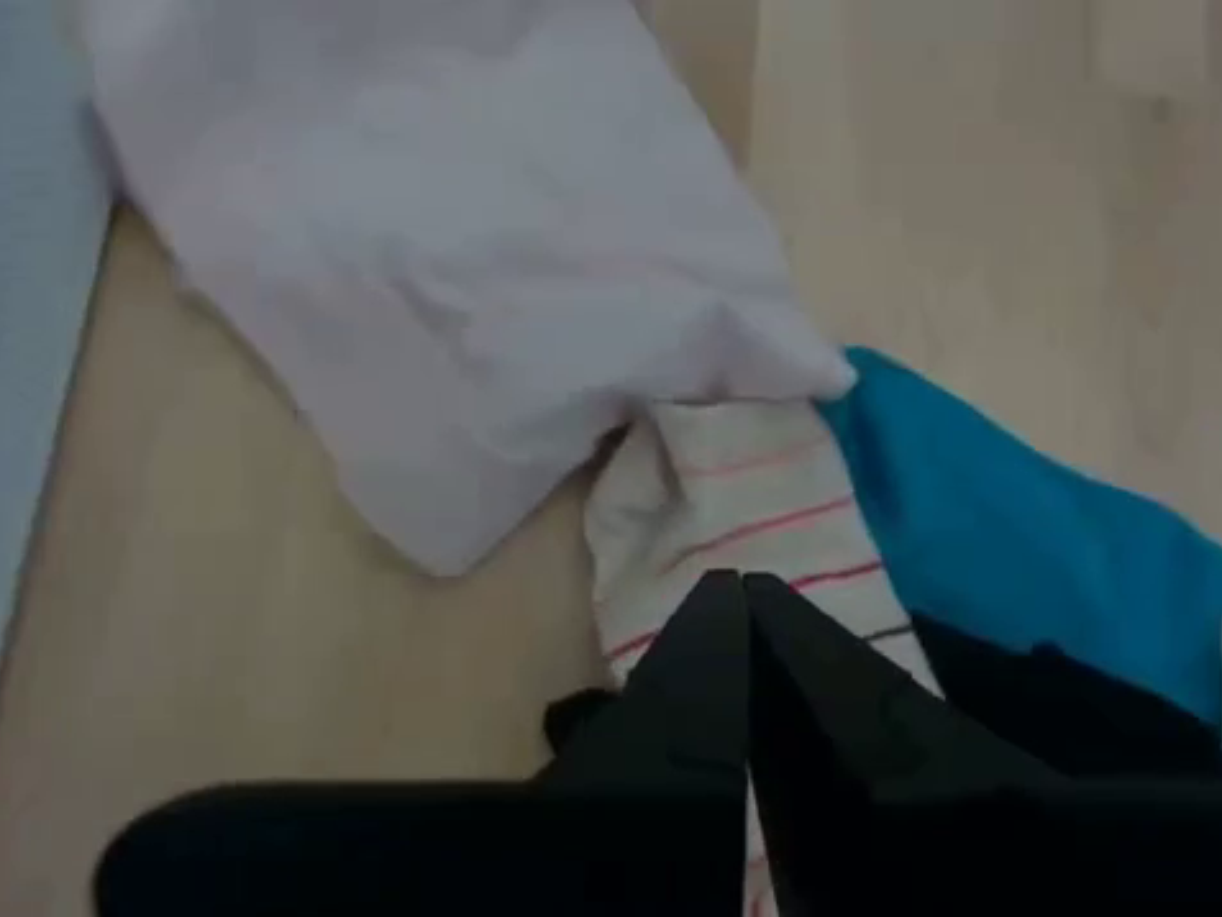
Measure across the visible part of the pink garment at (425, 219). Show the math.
True size ≈ 16.7 cm
Endpoints: (242, 330), (671, 73)
Size in pixels = √((671 − 242)² + (330 − 73)²) = 500 px
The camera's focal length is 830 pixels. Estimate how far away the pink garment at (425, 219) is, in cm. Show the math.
Distance = focal length × true size / size in pixels = 830 × 16.7 / 500 = 27.7 cm
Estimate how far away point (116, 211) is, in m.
0.268
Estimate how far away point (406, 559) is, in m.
0.243
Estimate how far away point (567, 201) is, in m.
0.276
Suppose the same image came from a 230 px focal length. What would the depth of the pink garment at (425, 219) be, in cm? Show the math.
Distance = focal length × true size / size in pixels = 230 × 16.7 / 500 = 7.7 cm
